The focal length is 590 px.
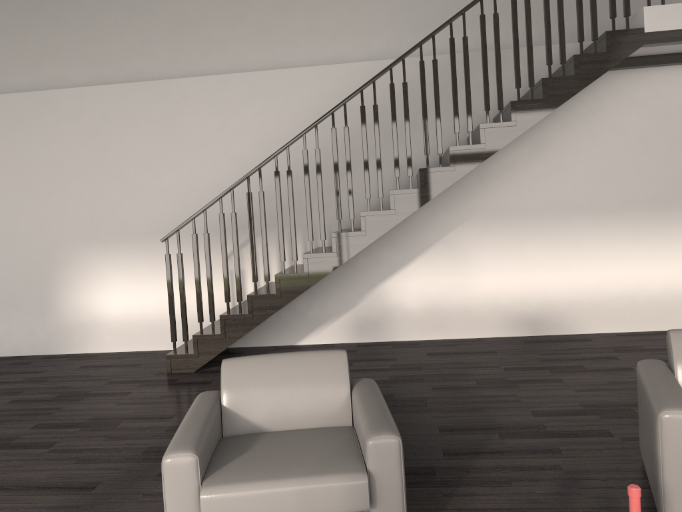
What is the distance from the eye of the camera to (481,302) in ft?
20.5

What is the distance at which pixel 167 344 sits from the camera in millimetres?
6628

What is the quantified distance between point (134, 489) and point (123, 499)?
4.7 inches

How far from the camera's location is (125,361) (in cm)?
619

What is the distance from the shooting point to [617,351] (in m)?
5.39

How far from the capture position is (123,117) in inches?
259

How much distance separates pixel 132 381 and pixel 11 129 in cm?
340

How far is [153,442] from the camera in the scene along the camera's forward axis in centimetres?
385

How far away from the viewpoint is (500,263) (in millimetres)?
6207

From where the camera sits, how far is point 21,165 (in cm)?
672

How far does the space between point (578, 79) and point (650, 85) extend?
1.41 meters

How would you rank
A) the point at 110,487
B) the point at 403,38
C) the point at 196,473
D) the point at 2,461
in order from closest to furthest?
the point at 196,473 → the point at 110,487 → the point at 2,461 → the point at 403,38

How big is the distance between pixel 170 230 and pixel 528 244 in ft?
12.7

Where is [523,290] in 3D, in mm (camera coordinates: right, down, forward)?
(1919, 600, 6194)

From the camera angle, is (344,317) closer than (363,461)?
No

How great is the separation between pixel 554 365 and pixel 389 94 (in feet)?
10.3

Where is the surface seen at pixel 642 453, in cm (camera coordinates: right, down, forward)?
(153, 112, 299)

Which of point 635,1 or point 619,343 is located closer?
point 619,343

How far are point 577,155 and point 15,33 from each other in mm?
7128

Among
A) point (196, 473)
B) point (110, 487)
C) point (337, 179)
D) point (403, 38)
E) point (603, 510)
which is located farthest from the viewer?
point (403, 38)

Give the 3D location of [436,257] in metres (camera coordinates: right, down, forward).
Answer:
(1.02, 0.26, 6.28)

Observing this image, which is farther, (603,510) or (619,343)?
(619,343)

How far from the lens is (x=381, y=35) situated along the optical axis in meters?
7.22
